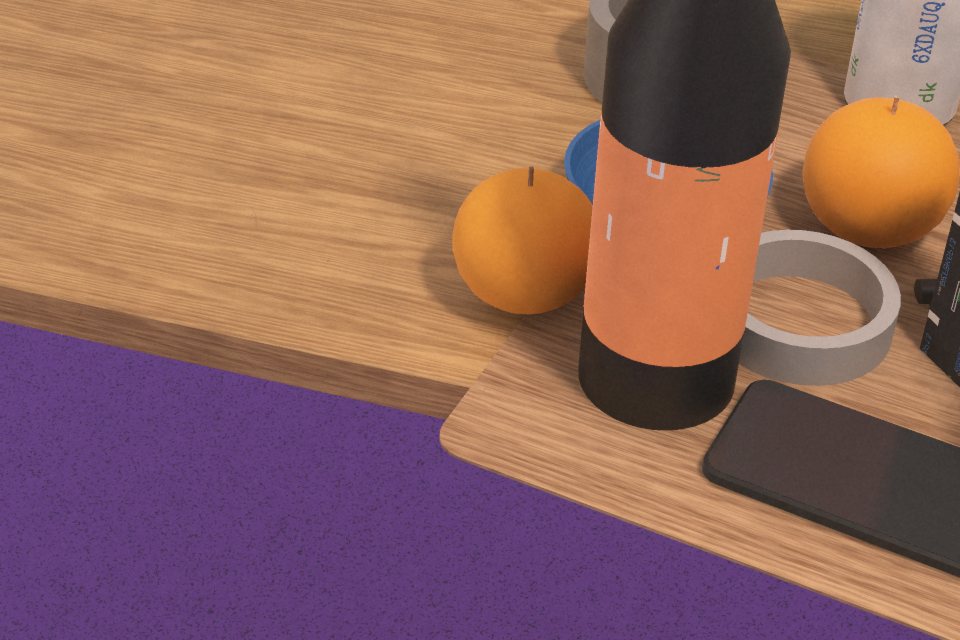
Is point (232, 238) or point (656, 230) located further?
point (232, 238)

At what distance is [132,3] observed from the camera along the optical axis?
1.113 metres

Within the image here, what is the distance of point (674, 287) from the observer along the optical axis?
2.532 ft

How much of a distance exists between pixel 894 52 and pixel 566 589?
1.006 meters

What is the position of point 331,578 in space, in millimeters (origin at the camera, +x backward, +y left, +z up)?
(-1888, 158, -276)

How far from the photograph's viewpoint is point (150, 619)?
183.7 cm

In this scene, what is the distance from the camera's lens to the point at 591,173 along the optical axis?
95.8 cm

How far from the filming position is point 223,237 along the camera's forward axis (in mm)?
932

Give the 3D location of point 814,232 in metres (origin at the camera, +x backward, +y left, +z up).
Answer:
(-0.909, -0.172, 0.045)

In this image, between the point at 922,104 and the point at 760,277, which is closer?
the point at 760,277

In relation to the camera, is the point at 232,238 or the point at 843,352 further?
the point at 232,238

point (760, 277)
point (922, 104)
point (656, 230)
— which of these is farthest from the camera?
point (922, 104)

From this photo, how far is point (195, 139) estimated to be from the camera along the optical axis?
100.1cm

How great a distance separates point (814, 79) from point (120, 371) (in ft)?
4.114

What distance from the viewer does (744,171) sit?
0.739 meters

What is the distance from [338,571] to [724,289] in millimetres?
1180

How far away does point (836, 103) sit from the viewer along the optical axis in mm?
1047

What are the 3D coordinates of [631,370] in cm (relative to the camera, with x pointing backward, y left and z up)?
(-80.9, -6.9, -2.3)

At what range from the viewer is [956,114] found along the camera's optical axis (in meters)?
1.042

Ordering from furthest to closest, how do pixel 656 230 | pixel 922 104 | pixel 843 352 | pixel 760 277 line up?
pixel 922 104 → pixel 760 277 → pixel 843 352 → pixel 656 230

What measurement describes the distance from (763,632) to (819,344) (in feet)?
3.494

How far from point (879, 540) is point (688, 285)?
0.139 metres

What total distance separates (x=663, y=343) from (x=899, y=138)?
7.60 inches
